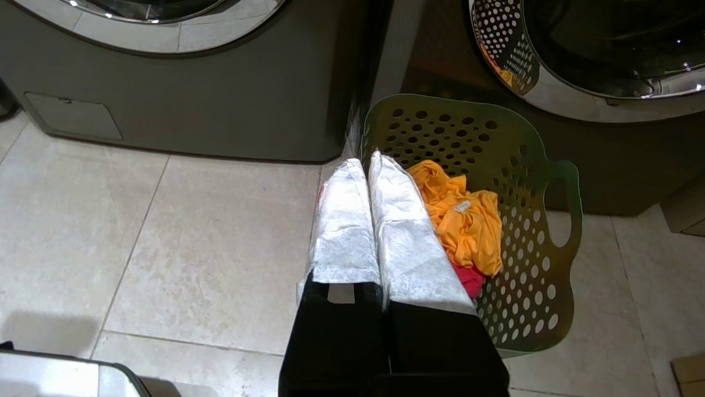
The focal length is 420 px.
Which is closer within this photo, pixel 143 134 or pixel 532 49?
pixel 532 49

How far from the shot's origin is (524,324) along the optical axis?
2.058ft

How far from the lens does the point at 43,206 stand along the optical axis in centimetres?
82.3

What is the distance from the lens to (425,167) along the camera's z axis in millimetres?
768

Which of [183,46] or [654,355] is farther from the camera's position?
[654,355]

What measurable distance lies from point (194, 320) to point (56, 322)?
0.779 feet

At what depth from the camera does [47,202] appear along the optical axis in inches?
32.65

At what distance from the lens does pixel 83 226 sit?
81.2 cm

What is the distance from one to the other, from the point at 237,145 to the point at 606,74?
67.7cm

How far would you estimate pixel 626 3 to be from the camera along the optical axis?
0.552 m

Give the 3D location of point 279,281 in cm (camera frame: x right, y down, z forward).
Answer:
(-14.1, 15.9, 80.5)

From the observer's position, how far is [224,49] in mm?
667

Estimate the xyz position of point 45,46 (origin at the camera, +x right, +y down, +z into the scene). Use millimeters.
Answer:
(-517, -255, 671)

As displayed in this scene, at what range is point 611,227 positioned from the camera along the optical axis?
0.979m

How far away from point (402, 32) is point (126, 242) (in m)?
0.643

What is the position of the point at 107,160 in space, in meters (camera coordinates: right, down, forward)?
(-0.540, -0.083, 0.894)

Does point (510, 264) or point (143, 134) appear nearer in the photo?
point (510, 264)

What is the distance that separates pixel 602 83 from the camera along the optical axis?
65.2cm

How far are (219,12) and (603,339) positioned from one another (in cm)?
90.6

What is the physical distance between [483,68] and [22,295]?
2.895ft

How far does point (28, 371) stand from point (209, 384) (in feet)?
0.976
